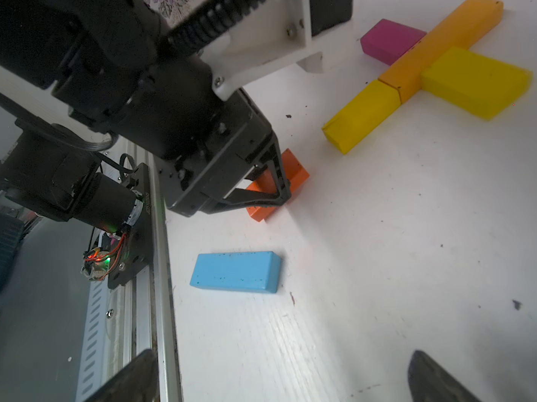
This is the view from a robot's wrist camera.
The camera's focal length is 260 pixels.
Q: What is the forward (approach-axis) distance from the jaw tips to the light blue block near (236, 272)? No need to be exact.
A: About 11 centimetres.
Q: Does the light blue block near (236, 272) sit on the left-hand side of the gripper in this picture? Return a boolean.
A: true
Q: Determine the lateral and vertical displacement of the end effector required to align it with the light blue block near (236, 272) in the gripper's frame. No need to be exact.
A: Left: 3 centimetres, down: 4 centimetres.
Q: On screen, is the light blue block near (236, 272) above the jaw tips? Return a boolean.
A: True.
